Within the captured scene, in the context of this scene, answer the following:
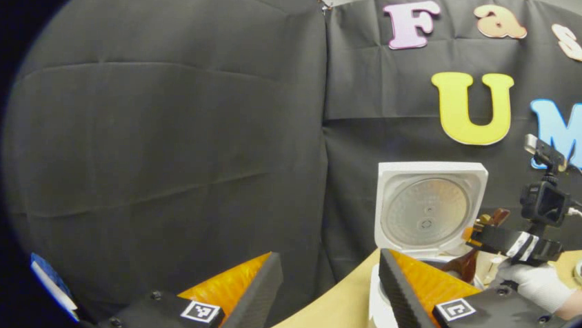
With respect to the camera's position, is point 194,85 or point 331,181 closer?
point 194,85

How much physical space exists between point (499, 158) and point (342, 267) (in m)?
1.035

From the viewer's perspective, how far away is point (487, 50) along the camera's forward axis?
53.2 centimetres

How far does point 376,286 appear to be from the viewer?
1.230 ft

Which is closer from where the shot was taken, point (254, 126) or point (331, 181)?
point (254, 126)

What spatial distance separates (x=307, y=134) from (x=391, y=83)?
47.3cm

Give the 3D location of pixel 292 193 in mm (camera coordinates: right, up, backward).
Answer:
(5, -142, -945)

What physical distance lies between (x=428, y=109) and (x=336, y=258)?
3.285ft

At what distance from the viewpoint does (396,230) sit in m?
0.456

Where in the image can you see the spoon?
(462, 264)

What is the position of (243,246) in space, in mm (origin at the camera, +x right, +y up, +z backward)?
(-187, -347, -760)

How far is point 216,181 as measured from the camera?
2.267ft

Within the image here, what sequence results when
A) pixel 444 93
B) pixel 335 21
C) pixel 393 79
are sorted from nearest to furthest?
pixel 444 93, pixel 393 79, pixel 335 21

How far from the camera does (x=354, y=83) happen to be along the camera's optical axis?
98.1 cm

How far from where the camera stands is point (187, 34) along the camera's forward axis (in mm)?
541

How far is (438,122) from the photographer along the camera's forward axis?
74.1 cm

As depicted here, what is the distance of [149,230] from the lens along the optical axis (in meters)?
0.520

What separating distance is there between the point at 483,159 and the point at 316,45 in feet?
3.369
